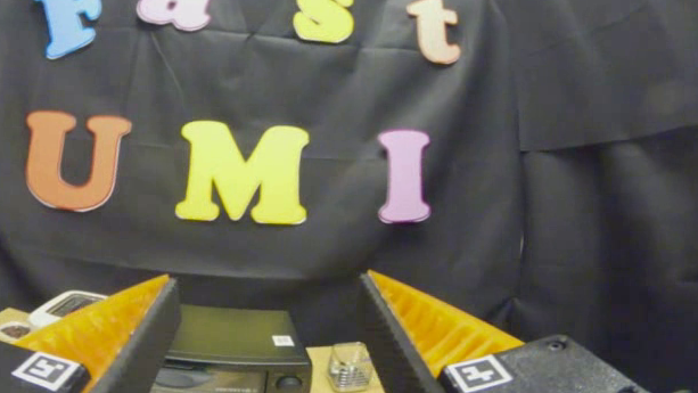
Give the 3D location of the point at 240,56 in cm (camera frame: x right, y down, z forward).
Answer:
(-30.2, -45.9, 96.6)

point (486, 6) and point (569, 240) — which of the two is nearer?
point (569, 240)

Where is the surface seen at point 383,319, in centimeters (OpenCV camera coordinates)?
(1.3, 4.9, 12.3)

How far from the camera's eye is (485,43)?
1.209 metres

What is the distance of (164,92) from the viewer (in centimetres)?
89.2

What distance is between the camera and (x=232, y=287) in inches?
35.44

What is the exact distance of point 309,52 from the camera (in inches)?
40.71

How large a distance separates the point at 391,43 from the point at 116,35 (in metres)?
0.871

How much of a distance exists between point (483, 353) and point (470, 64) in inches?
50.55

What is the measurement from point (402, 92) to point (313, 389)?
956 mm

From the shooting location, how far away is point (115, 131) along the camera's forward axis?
0.831m

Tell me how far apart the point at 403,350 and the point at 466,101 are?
1196 millimetres

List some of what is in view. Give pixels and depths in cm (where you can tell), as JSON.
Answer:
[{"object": "small glass", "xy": [350, 367]}, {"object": "oven", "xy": [229, 379], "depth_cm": 45.0}]

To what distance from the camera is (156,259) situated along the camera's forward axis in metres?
0.846

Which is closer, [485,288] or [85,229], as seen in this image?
[85,229]

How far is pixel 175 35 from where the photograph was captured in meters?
0.901

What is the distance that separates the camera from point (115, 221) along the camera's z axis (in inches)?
32.12

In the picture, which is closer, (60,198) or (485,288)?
(60,198)
